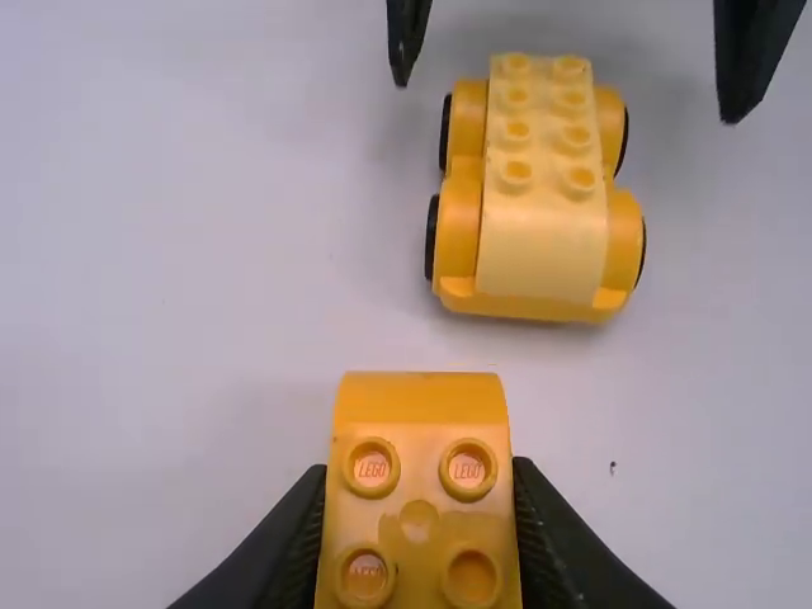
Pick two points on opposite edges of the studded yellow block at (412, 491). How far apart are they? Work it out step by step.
Physical size ≈ 3.1 cm
Endpoints: (326, 491), (511, 491)
Size in pixels = 511 − 326 = 185 px
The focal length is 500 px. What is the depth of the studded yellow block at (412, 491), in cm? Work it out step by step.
Depth = focal length × physical size / size in pixels = 500 × 3.1 / 185 = 8.4 cm
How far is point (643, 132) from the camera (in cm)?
19.7
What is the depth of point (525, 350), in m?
0.149
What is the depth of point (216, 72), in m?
0.221
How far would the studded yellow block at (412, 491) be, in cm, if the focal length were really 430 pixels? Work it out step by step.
Depth = focal length × physical size / size in pixels = 430 × 3.1 / 185 = 7.2 cm
